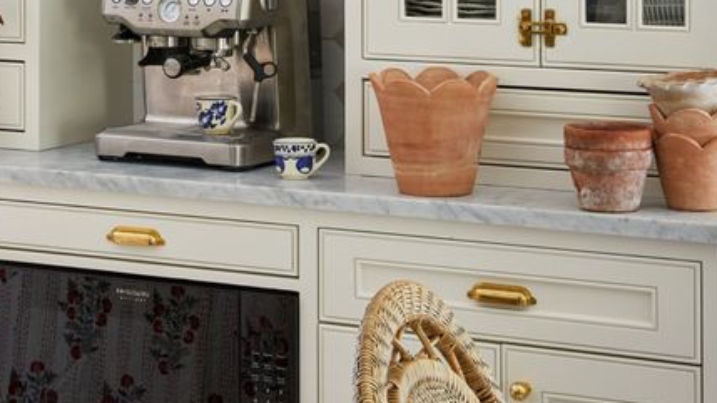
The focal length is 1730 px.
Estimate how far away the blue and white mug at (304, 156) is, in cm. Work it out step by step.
Edges: (273, 158), (329, 158)
Real span ≈ 10.4 cm
Apparent span = 329 - 273 = 56 px
Distance from the camera = focal length × real span / apparent span = 1730 × 10.4 / 56 = 321.3 cm
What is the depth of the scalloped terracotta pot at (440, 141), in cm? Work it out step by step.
Edges: (432, 66), (432, 199)
Real span ≈ 23.2 cm
Apparent span = 199 - 66 = 133 px
Distance from the camera = focal length × real span / apparent span = 1730 × 23.2 / 133 = 301.8 cm
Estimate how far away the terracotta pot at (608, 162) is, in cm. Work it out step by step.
Edges: (608, 120), (608, 214)
Real span ≈ 15.3 cm
Apparent span = 214 - 120 = 94 px
Distance from the camera = focal length × real span / apparent span = 1730 × 15.3 / 94 = 281.6 cm
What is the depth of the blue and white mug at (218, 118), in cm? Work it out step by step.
Edges: (196, 116), (242, 116)
Real span ≈ 8.9 cm
Apparent span = 242 - 196 = 46 px
Distance from the camera = focal length × real span / apparent span = 1730 × 8.9 / 46 = 334.7 cm
